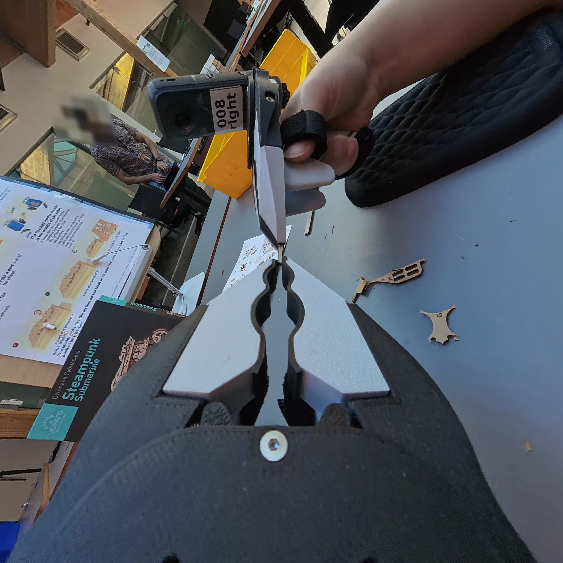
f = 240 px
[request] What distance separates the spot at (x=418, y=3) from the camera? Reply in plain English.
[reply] Approximately 0.6ft.
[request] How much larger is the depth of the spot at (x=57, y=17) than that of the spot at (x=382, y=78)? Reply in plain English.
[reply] Approximately 12.6ft.
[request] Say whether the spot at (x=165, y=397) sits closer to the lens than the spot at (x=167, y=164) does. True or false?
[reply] True
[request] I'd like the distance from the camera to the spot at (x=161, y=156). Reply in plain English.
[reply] Somewhere near 9.1ft.
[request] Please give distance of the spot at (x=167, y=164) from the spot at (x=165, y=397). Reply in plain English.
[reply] Just about 10.6ft.
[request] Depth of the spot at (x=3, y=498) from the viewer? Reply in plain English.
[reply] The depth is 9.0ft.
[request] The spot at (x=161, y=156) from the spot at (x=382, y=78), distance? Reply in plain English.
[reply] approx 10.6ft
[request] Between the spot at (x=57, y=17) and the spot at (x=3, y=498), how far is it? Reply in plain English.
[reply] Looks like 23.5ft.
